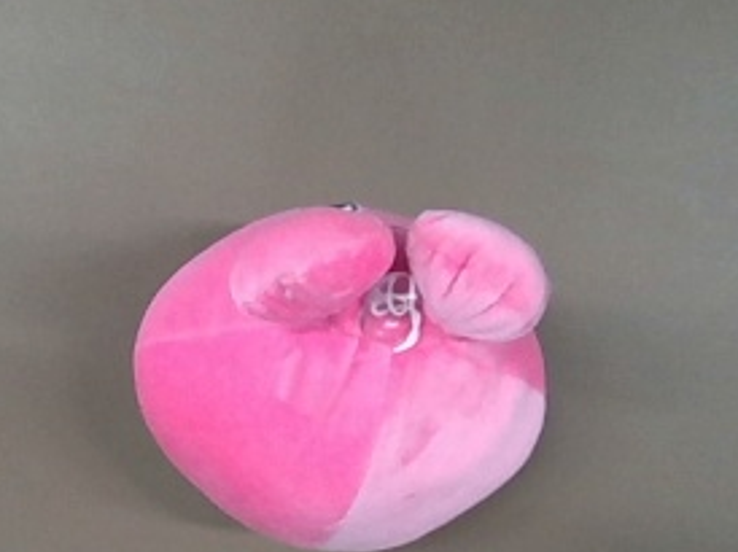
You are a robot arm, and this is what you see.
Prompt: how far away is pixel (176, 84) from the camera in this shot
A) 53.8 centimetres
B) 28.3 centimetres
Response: A

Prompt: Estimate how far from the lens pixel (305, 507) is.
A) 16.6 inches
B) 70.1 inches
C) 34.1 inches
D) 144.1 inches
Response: A

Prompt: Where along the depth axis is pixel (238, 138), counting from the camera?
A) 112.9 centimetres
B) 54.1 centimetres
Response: B

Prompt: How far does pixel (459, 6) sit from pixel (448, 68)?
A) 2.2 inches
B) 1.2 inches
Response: B

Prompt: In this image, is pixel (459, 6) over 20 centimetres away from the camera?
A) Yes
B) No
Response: A

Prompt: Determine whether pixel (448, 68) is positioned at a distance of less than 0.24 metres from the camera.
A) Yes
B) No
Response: B

